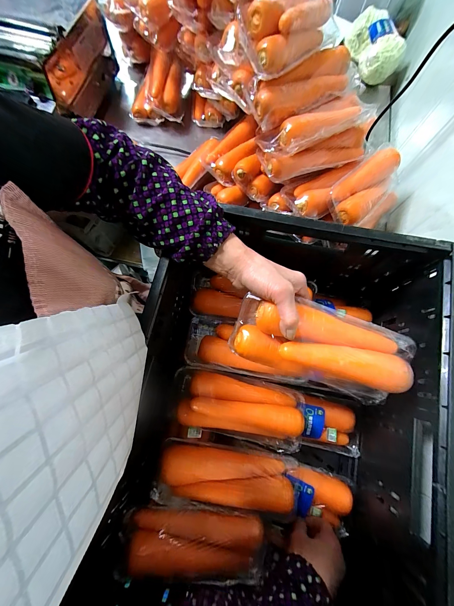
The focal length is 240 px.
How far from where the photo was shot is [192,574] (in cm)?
35.2

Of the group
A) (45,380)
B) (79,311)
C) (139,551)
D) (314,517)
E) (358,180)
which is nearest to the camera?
(45,380)

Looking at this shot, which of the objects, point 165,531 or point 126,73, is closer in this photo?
point 165,531

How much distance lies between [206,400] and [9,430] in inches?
11.82

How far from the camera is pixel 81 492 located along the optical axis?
15.4 centimetres

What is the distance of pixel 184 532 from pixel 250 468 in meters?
0.136

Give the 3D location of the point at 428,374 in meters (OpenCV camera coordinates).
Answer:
(0.263, 0.094, 0.314)

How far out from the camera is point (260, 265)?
0.280 m

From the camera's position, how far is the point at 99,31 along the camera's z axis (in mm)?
617

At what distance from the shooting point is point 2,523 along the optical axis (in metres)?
0.106

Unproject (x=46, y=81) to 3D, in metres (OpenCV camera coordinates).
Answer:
(-0.395, -0.484, 0.525)

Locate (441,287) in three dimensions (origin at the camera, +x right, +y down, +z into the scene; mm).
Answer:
(294, -21, 328)

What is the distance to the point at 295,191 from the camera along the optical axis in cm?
47.3

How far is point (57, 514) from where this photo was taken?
0.440ft

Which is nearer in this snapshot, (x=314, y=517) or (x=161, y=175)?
(x=161, y=175)

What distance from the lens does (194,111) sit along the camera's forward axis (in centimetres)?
63.6

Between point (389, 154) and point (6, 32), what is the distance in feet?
2.777

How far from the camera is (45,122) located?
0.222 meters

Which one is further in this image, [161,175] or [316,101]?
[316,101]

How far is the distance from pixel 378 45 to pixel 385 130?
234 millimetres

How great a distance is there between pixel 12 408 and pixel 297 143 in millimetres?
488

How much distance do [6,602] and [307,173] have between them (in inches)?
23.14

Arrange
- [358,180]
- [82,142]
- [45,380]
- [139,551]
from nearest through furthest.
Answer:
[45,380]
[82,142]
[139,551]
[358,180]
